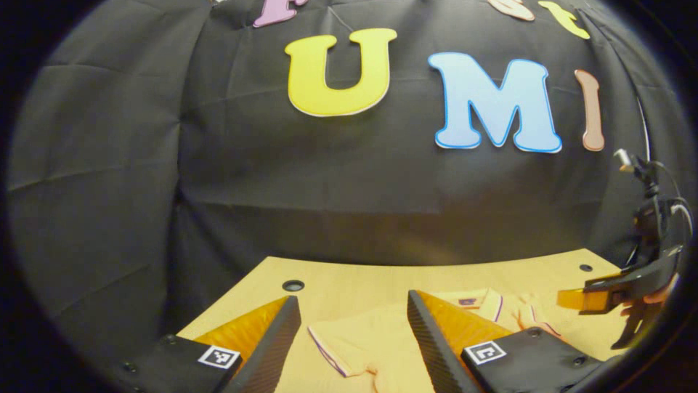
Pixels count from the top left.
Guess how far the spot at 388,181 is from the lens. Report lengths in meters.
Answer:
0.622 m
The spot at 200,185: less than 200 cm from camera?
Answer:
yes
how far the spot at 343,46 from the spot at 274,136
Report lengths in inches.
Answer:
16.4 in
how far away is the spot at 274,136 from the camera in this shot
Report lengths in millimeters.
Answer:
676 mm
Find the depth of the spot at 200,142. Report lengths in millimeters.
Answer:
742 mm
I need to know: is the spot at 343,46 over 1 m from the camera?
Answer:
no
